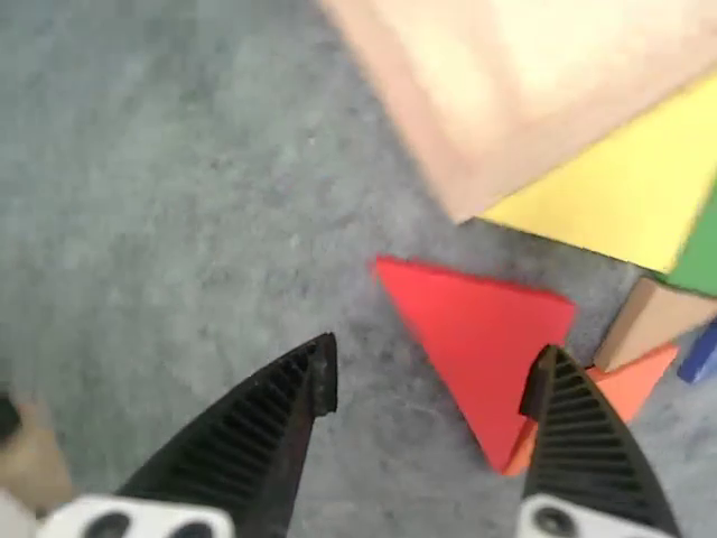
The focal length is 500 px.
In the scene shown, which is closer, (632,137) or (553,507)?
(553,507)

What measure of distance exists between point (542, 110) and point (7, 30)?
13.5 cm

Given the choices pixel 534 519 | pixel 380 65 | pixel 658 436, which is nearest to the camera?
pixel 534 519

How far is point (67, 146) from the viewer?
0.411 feet

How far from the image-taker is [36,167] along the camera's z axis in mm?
126

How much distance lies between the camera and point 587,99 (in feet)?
0.470

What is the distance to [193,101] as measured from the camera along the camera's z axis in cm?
12.6

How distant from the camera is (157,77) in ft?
0.404

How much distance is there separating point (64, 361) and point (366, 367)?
0.089 metres

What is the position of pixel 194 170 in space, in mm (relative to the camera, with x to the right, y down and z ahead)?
(-46, -26, 132)

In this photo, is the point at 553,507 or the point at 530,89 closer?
the point at 553,507

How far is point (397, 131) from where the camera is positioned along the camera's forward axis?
0.453 feet

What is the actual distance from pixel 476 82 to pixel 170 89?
7.8cm

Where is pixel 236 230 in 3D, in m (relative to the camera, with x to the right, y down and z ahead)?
(-0.037, -0.011, 0.140)

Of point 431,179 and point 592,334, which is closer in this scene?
point 431,179

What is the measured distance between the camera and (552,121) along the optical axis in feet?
0.467

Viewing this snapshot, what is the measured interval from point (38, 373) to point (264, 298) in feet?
0.224

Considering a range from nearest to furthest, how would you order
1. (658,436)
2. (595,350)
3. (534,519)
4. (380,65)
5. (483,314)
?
(534,519) < (380,65) < (483,314) < (595,350) < (658,436)

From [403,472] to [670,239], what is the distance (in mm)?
119

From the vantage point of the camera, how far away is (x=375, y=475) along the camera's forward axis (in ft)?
0.599

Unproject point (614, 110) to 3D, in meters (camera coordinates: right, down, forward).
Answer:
(0.068, -0.044, 0.141)

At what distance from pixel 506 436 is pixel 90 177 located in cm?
15.0

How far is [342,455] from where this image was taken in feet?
0.579
